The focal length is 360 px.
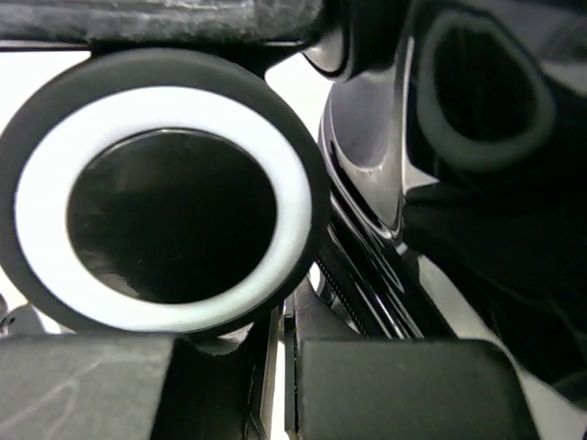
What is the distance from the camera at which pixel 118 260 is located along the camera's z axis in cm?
6.5

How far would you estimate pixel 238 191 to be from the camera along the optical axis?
2.58 inches

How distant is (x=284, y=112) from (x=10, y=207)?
0.046m

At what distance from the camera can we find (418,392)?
0.100 feet

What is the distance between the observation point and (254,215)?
0.068 m

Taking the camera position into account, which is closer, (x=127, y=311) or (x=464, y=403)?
(x=464, y=403)

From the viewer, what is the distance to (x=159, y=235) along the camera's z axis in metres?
0.065

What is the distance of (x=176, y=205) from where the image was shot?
2.52 inches

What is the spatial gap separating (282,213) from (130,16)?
0.127 ft

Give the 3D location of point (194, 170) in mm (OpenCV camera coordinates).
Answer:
(-17, -9, 62)

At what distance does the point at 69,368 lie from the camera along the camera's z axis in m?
0.032

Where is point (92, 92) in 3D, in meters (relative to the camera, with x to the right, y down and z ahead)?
(-0.030, -0.019, 0.053)

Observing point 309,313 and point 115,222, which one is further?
point 309,313

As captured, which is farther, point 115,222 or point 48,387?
point 115,222

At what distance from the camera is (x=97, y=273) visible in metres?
0.064

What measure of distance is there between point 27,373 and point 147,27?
0.045 m

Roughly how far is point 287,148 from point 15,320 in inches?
14.23
